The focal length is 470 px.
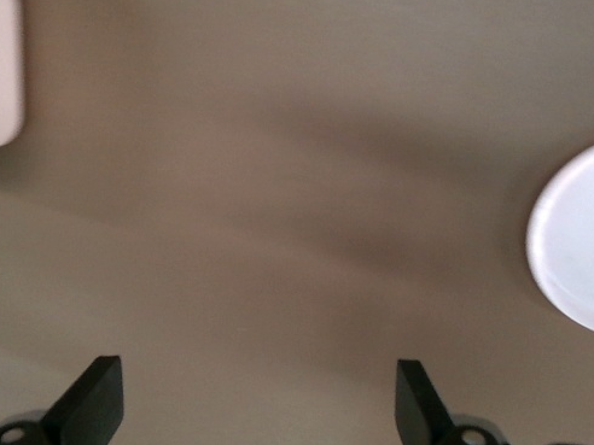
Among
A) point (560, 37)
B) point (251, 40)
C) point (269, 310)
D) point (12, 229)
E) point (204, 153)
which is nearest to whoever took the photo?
point (560, 37)

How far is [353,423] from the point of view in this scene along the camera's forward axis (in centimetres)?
54.1

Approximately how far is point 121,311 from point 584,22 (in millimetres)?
561

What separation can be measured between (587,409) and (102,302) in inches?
21.47

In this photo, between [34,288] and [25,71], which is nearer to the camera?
[25,71]

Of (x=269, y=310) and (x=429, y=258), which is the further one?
(x=269, y=310)

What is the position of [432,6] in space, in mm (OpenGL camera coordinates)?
(113, 180, -380)

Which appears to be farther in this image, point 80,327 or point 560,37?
point 80,327

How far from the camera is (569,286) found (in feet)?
1.390

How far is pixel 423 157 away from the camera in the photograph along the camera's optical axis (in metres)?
0.423

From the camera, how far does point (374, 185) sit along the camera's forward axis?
0.443 meters

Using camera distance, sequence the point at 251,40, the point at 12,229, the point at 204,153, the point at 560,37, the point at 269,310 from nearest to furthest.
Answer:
1. the point at 560,37
2. the point at 251,40
3. the point at 204,153
4. the point at 269,310
5. the point at 12,229

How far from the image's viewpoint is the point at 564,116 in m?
0.382

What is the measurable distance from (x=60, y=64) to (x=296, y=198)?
0.289m

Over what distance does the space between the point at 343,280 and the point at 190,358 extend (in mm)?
225

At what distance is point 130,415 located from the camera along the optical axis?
0.633m

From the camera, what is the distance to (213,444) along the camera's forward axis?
0.610m

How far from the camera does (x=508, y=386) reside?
0.476m

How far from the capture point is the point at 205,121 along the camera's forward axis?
0.466 m

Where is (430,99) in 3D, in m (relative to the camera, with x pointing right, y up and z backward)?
(0.117, 0.108, -0.405)

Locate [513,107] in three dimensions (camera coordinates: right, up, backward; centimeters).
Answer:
(18.3, 9.7, -39.0)

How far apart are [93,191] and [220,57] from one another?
0.220 meters

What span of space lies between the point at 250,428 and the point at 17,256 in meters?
0.367
